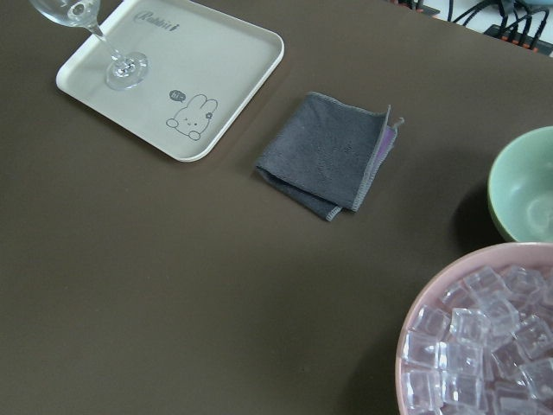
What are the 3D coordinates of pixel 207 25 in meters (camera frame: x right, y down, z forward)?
(-0.104, -0.269, 0.594)

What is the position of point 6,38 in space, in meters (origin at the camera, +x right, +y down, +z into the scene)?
(-0.473, -0.293, 0.693)

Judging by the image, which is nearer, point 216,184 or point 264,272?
point 264,272

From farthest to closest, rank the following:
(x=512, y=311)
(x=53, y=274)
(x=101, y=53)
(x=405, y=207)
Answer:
(x=101, y=53), (x=53, y=274), (x=405, y=207), (x=512, y=311)

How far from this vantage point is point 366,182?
0.431 m

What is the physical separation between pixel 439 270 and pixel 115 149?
427 mm

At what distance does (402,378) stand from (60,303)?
1.261 feet

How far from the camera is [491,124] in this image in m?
0.439

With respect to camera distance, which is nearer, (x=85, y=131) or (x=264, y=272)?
(x=264, y=272)

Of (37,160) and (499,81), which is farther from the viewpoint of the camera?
(37,160)

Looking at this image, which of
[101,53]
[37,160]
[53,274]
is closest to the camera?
[53,274]

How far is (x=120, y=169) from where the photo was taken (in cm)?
52.2

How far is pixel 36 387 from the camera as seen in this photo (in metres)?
0.426

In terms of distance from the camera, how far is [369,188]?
439 mm

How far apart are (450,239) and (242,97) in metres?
0.309

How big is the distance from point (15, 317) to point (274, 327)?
0.310 meters

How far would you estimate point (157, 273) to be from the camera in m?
0.451

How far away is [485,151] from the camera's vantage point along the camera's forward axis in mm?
427

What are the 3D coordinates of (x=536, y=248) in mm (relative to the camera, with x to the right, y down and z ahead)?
(192, 31, 296)

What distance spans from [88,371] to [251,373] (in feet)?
0.584

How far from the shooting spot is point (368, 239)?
0.416 meters

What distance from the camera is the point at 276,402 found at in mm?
372

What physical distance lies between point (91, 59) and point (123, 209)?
28.0cm
